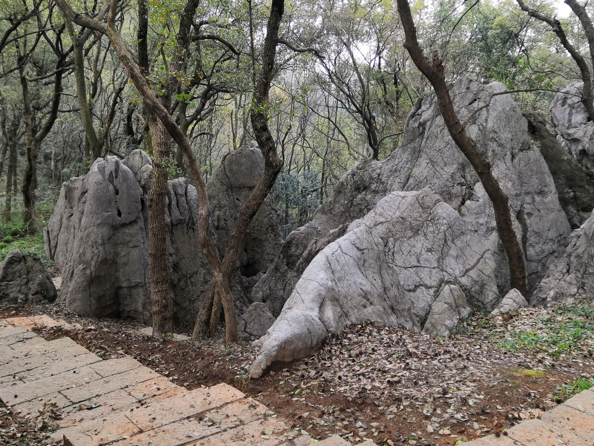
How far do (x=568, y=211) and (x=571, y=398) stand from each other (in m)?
6.75

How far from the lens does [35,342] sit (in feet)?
21.3

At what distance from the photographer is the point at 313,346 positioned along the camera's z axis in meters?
5.27

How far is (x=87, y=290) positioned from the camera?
8.81m

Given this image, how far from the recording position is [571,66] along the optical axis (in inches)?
775

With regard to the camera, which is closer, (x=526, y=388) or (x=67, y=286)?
(x=526, y=388)

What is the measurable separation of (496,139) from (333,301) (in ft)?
18.5

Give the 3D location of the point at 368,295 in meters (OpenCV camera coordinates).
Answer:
(0.95, 0.97, 6.44)

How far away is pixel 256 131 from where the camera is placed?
23.5ft

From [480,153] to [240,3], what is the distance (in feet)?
20.8

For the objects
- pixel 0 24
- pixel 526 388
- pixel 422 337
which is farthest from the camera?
pixel 0 24

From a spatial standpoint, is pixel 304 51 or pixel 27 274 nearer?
pixel 304 51

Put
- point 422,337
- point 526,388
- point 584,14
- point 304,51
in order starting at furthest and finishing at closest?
point 584,14, point 304,51, point 422,337, point 526,388

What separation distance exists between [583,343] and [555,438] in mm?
2594

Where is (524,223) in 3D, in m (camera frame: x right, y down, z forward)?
(4.31, 0.00, 9.13)

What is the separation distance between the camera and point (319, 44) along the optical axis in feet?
54.7

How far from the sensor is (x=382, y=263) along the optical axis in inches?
285

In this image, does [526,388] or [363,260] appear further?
[363,260]

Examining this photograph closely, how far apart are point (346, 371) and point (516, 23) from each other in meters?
15.7

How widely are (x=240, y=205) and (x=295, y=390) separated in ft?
24.2

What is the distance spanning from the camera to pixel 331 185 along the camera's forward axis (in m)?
18.9

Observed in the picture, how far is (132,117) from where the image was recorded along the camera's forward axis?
19.1 metres

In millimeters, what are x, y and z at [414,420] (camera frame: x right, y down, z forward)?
(960, 1606, 3987)
